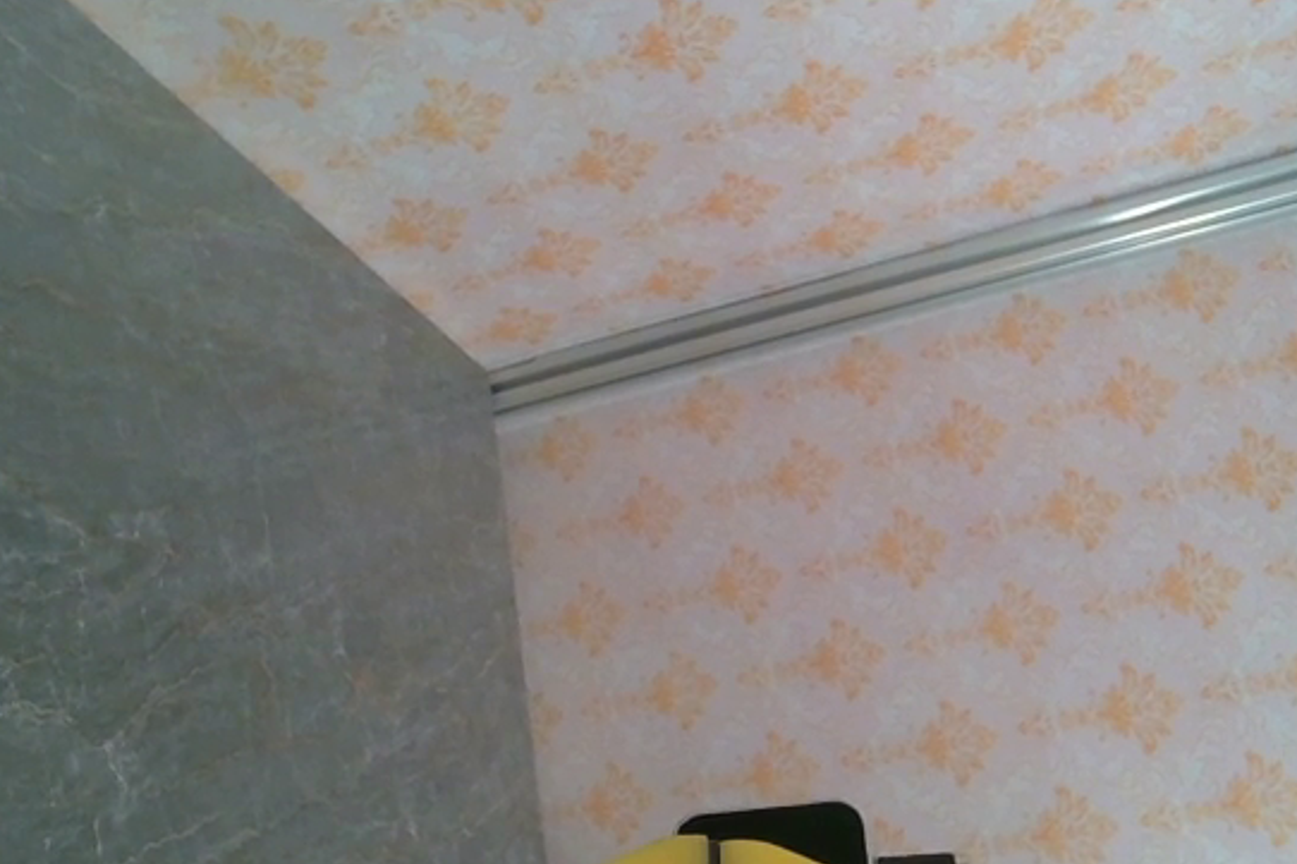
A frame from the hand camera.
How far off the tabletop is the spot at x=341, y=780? 0.0 in
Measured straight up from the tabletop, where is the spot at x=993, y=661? 12.6 in
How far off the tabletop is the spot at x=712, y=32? 9.4 in
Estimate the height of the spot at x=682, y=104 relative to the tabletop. 8.3 in
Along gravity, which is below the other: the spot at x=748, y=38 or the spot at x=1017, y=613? The spot at x=748, y=38
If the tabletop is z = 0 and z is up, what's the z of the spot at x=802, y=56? 11.0 in
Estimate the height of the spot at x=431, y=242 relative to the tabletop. 1.2 in
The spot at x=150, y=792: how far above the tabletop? 0.0 in
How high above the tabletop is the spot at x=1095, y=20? 17.3 in
